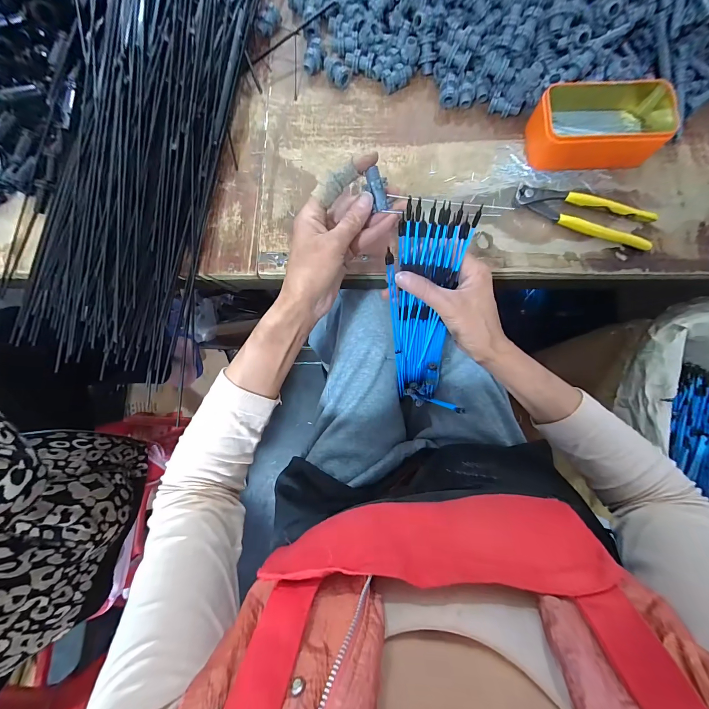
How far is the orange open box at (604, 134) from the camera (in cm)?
37.1
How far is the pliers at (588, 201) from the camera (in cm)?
37.0
